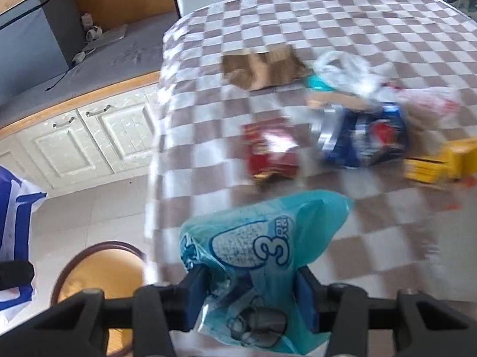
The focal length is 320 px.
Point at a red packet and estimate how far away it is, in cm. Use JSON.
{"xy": [272, 152], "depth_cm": 31.1}
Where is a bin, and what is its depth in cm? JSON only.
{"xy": [99, 277], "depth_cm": 62.9}
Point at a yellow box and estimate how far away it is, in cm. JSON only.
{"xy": [458, 160], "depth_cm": 21.3}
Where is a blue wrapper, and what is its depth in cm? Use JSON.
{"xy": [4, 234], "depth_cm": 18.1}
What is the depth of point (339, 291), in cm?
9.5
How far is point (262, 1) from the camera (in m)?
0.642
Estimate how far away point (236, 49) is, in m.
0.521
